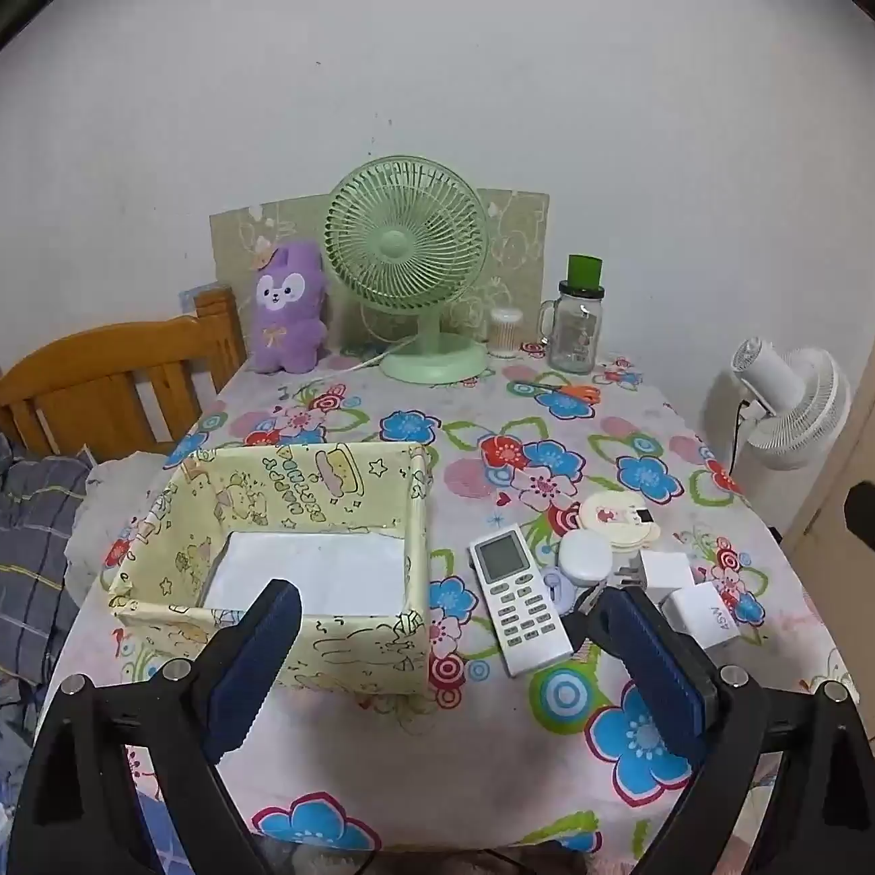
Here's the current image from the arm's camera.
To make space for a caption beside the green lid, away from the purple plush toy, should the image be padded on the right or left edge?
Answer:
right
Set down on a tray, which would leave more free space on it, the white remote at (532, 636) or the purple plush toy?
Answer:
the white remote
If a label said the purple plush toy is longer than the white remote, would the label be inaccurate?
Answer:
no
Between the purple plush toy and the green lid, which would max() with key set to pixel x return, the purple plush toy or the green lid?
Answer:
the green lid
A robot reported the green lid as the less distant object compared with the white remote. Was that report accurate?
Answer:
no
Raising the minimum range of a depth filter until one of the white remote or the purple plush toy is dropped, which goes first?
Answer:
the white remote
